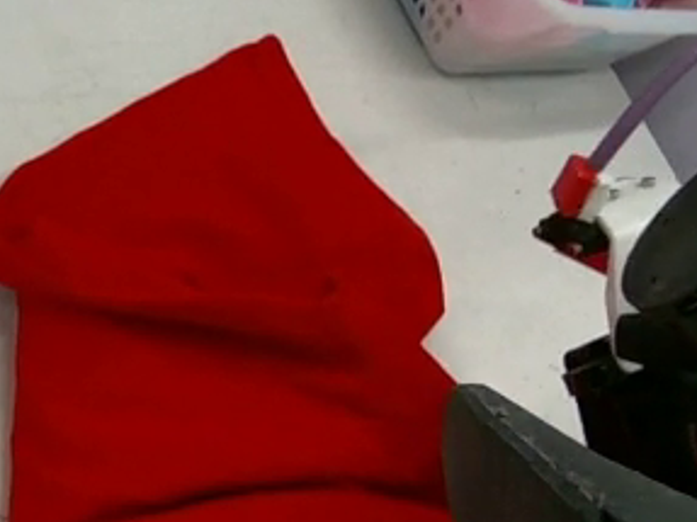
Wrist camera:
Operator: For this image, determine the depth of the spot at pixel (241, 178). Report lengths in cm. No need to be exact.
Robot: Approximately 47 cm.
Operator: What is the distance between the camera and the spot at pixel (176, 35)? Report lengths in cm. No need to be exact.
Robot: Approximately 51 cm.
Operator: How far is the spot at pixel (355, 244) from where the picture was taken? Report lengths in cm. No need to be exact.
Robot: Approximately 48 cm.
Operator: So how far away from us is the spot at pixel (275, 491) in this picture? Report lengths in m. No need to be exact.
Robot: Approximately 0.37 m.
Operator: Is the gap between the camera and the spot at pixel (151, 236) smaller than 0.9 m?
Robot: Yep.
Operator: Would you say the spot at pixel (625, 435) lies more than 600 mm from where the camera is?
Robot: Nope.
